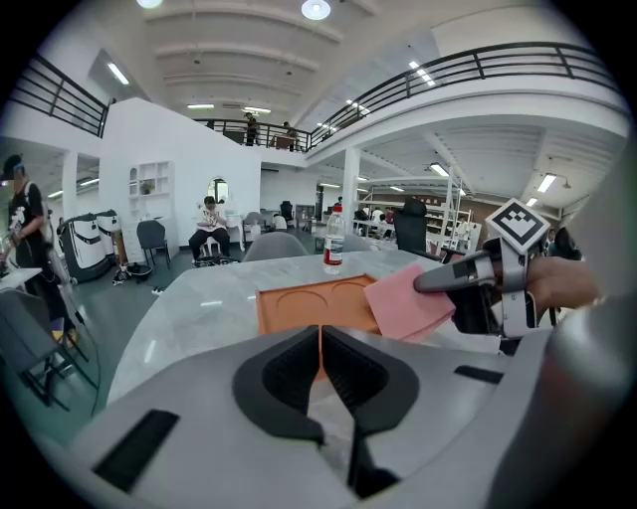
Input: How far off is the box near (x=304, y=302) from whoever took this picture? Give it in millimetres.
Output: About 242mm
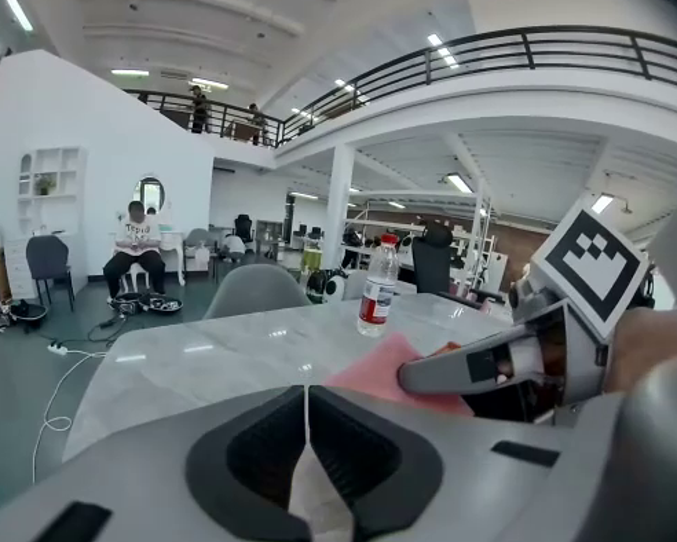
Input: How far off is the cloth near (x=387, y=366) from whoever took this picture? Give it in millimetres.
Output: About 169mm
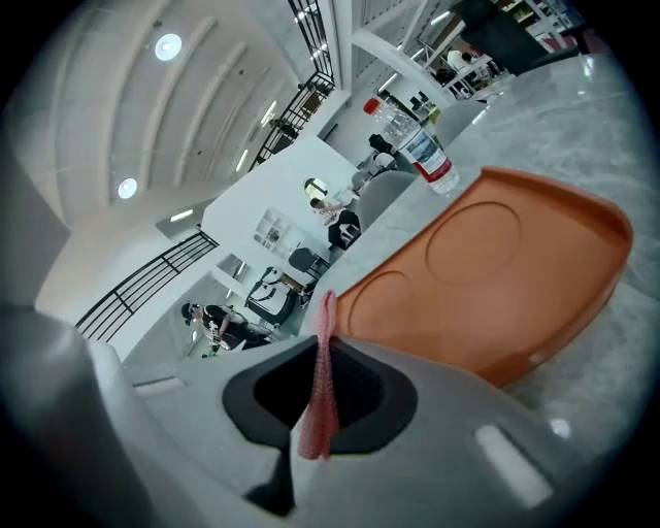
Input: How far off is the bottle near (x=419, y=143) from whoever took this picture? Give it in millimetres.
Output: About 211mm
